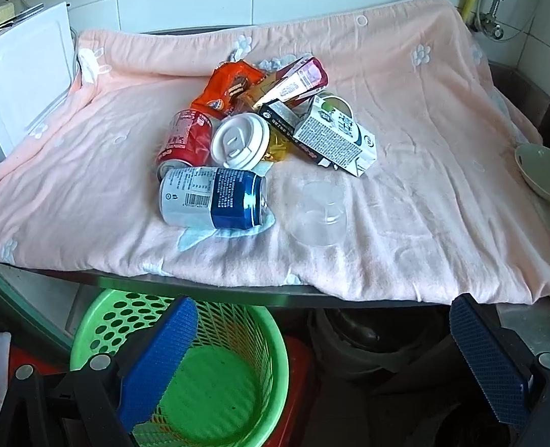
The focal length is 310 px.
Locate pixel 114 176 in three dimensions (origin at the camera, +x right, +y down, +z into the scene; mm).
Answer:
(-242, -66, 418)

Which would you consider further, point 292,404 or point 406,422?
point 406,422

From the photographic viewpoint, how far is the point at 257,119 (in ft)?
1.307

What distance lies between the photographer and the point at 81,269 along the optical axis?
1.005 feet

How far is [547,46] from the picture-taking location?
1.317 feet

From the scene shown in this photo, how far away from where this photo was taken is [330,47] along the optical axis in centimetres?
52.9

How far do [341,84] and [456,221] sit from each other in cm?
38.4

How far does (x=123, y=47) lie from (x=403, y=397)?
1.221 metres

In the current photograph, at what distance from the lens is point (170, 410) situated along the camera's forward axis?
47.3 centimetres

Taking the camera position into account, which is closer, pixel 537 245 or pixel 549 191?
pixel 537 245

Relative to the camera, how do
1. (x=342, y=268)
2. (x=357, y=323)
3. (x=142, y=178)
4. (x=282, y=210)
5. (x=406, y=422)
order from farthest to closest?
(x=406, y=422) → (x=357, y=323) → (x=142, y=178) → (x=282, y=210) → (x=342, y=268)

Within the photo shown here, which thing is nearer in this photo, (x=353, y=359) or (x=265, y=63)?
(x=265, y=63)

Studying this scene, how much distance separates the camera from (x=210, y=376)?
1.716 feet

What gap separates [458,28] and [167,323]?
0.649 meters

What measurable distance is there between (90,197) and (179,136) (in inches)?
6.35

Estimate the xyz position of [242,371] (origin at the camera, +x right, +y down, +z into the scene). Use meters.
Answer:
(-0.067, 0.271, 0.530)

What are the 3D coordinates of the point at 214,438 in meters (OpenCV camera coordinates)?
(-0.119, 0.373, 0.445)

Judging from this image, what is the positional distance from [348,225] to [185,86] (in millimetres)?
476

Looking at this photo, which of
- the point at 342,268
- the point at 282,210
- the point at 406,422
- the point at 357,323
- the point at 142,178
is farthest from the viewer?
the point at 406,422

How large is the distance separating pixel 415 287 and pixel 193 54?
0.601 m

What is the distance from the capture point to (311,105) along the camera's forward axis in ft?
1.273

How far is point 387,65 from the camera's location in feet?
1.765

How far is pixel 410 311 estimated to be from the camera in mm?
689
